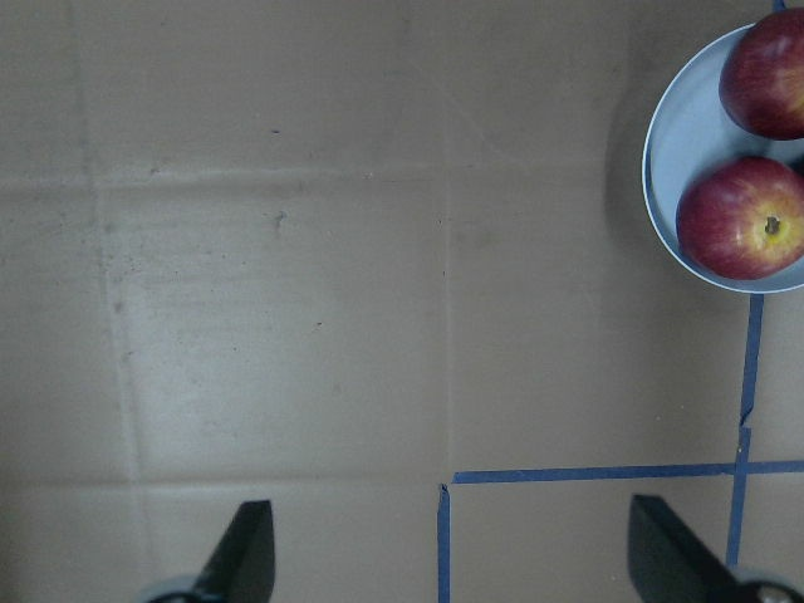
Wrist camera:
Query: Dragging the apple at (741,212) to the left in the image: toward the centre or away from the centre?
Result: toward the centre
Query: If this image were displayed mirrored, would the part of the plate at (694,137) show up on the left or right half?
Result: left
